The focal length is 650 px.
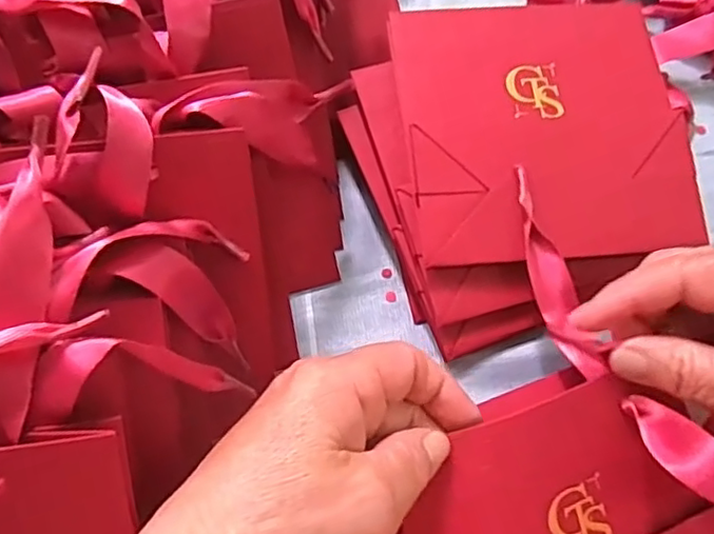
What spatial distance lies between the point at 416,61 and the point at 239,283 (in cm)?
15.2

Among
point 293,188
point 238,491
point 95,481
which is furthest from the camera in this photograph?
point 293,188

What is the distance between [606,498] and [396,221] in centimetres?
14.9

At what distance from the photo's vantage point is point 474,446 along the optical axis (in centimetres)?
24.8

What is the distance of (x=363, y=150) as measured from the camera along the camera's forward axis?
32.8cm

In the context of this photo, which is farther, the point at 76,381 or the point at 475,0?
the point at 475,0

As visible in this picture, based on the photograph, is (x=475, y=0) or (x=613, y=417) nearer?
(x=613, y=417)

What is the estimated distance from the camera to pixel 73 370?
0.677 ft

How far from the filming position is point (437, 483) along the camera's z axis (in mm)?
246

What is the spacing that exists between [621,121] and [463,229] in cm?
10.1

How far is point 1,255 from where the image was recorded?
20.6 cm

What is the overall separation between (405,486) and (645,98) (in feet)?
0.785

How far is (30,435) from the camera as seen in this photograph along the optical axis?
0.204 meters

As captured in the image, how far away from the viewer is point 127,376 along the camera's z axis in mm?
231

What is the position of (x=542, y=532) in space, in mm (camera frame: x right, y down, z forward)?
(71, 102, 254)

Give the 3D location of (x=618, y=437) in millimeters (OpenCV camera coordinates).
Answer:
(104, 68, 264)

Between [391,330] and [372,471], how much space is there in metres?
0.125

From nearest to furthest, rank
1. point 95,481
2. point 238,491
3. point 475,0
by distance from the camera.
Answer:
1. point 238,491
2. point 95,481
3. point 475,0

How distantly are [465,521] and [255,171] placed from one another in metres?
0.162

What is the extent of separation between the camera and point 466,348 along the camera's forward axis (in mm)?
310

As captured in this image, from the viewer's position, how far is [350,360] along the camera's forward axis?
0.222m

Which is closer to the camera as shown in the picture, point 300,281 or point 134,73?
point 134,73

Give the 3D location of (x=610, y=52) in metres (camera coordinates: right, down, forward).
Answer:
(0.132, -0.113, 0.340)
